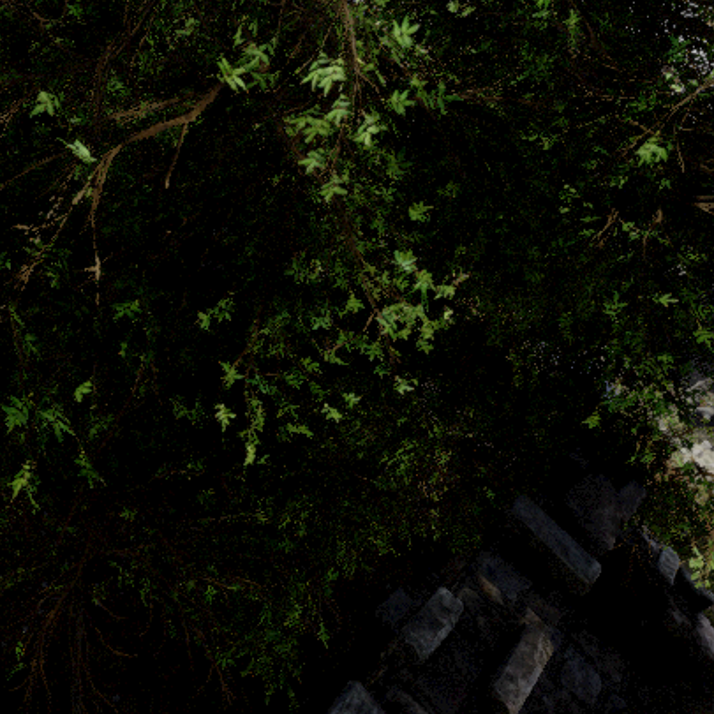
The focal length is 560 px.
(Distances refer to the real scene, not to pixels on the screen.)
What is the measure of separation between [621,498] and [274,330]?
4.68 m

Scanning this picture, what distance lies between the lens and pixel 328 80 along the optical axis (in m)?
1.60

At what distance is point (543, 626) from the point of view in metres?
4.40

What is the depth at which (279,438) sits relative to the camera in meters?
5.57

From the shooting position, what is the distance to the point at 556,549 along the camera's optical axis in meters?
4.76

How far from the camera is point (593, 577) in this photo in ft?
15.5

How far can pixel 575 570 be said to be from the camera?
184 inches

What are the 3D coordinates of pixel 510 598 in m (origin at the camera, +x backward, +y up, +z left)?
(-4.45, -1.77, -1.11)

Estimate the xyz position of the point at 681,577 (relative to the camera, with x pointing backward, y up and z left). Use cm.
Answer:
(-1053, -374, -556)

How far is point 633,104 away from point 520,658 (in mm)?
3329

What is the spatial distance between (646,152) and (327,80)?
151cm

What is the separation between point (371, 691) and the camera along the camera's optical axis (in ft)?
11.3

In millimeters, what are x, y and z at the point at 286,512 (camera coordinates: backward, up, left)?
(-4244, -1118, 541)

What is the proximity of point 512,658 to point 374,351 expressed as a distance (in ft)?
8.80

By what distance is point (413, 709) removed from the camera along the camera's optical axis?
3.48 m

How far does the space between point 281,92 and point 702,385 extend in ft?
96.5

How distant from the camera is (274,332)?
7.72ft
